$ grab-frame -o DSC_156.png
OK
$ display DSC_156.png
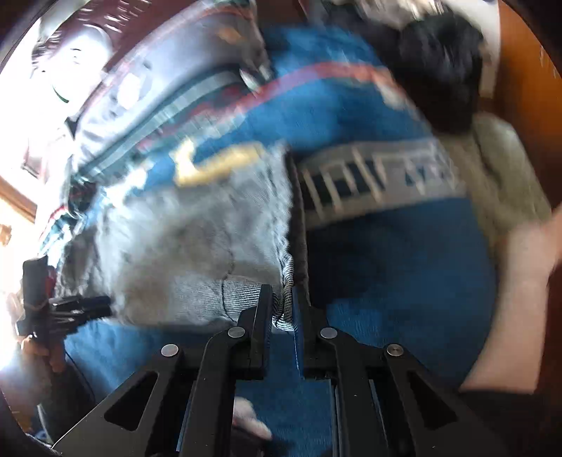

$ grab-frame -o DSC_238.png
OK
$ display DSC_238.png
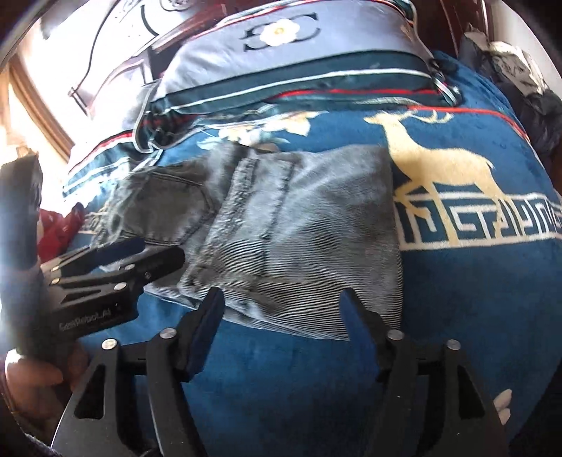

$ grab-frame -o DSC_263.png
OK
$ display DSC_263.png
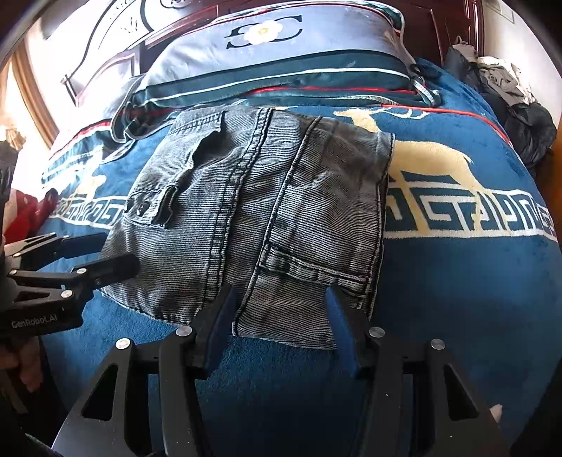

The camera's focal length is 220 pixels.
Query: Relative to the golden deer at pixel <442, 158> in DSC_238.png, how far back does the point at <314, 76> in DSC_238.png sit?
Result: about 4.5 inches
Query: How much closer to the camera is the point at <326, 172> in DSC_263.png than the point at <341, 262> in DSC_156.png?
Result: 1.2 inches
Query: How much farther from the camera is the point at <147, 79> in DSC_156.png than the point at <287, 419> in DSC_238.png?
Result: 8.3 inches
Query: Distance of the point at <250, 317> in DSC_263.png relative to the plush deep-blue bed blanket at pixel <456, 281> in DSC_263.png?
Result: about 5.7 inches
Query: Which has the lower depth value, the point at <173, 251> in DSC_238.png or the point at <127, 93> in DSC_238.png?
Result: the point at <173, 251> in DSC_238.png
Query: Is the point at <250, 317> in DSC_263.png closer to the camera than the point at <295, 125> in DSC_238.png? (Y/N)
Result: Y
